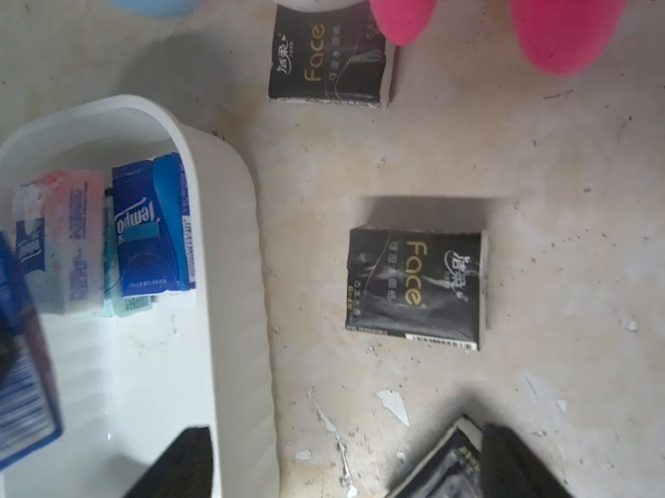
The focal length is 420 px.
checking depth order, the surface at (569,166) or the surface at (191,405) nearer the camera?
The surface at (569,166)
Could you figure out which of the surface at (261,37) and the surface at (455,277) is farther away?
The surface at (261,37)
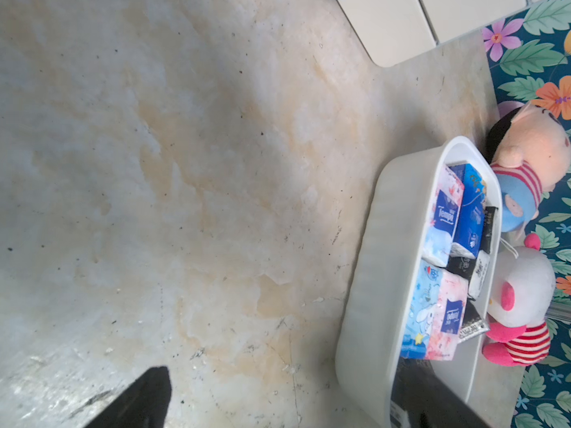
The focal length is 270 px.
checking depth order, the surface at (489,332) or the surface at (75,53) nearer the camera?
The surface at (75,53)
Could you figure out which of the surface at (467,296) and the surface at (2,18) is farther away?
The surface at (467,296)
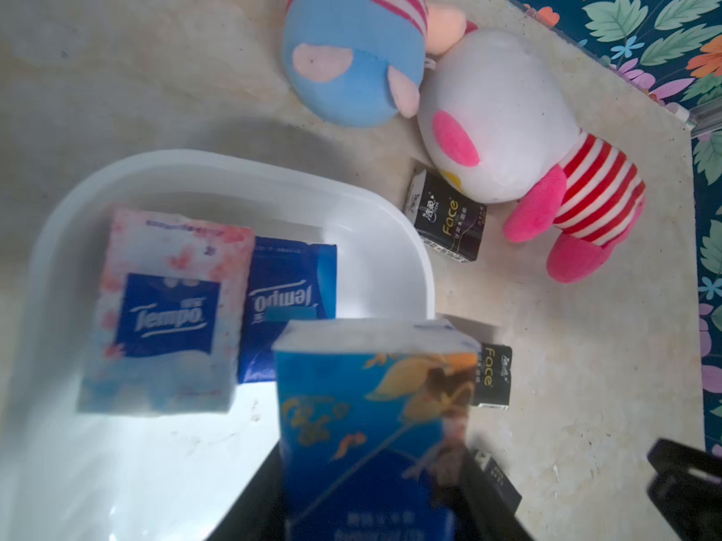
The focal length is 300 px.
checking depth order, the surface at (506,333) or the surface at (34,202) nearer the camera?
The surface at (34,202)
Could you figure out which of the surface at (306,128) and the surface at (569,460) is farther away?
The surface at (569,460)
